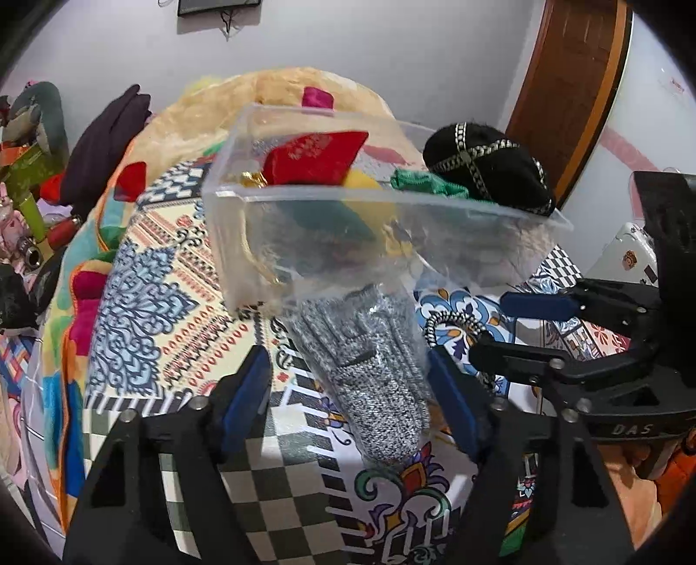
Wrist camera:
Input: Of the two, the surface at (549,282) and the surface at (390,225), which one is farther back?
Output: surface at (549,282)
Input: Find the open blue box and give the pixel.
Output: Can't see any open blue box.
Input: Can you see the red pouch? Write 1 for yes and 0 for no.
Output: 1
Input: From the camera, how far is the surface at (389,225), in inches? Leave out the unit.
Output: 4.7
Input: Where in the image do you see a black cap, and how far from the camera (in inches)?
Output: (492,174), 5.4in
